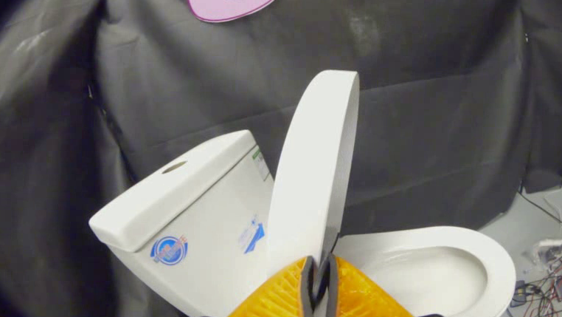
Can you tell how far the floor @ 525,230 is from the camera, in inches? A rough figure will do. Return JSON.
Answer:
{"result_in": 20}
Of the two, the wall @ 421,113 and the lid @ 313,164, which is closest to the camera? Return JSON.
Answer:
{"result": "lid"}
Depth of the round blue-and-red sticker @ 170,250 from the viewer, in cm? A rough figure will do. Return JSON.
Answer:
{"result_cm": 25}
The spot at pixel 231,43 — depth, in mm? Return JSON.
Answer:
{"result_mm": 559}
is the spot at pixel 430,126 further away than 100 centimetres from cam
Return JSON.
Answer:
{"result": false}
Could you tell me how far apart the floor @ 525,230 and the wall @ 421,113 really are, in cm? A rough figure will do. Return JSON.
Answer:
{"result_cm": 70}
